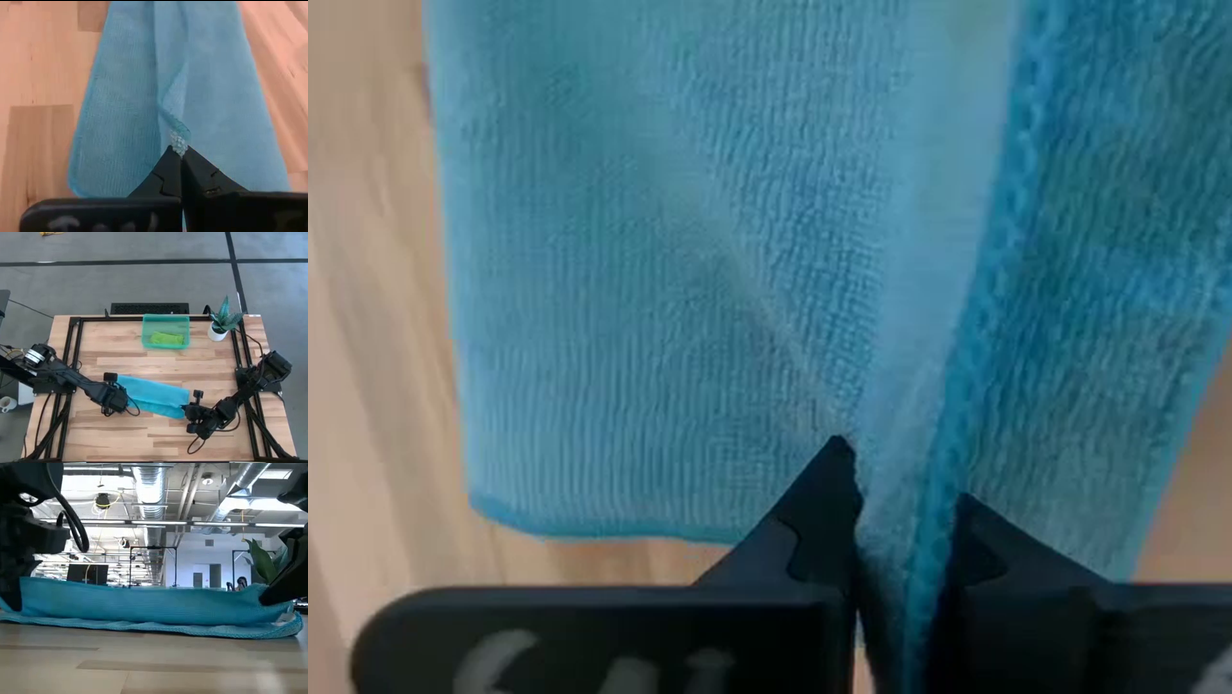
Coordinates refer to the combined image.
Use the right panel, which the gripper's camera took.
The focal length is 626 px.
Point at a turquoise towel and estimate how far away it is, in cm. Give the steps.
Position in the image: (657, 289)
Edges: (457, 346), (1223, 346)
Apparent span = 1223 - 457 = 766 px
Physical span ≈ 14.9 cm
Depth = focal length × physical span / apparent span = 626 × 14.9 / 766 = 12.2 cm
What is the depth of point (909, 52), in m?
0.10
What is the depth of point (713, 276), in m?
0.12
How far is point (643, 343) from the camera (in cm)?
12.9
